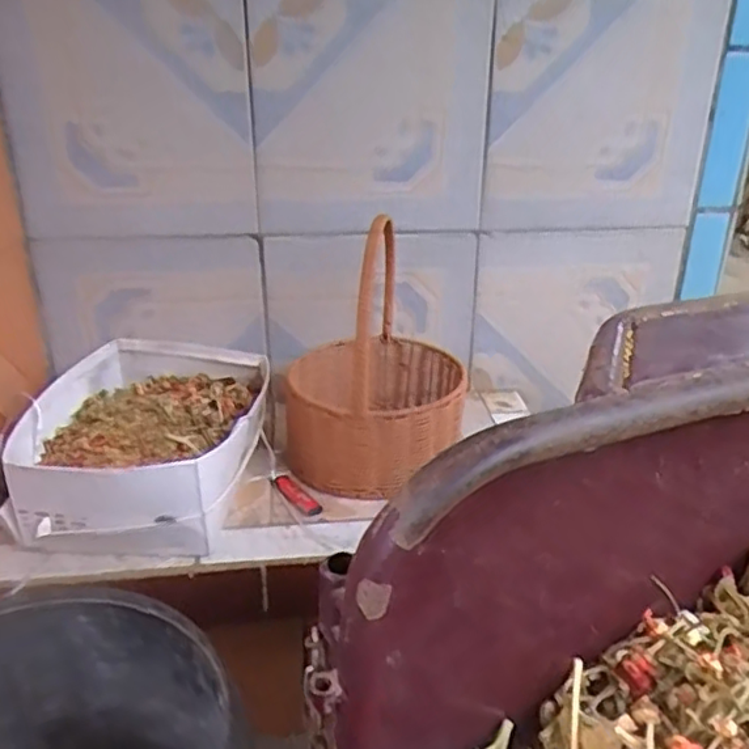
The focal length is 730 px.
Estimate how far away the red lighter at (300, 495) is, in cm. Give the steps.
Edge pixels: (276, 476), (317, 515)
Physical size ≈ 6.7 cm
Apparent size = √((317 − 276)² + (515 − 476)²) = 57 px
Depth = focal length × physical size / apparent size = 730 × 6.7 / 57 = 85.8 cm
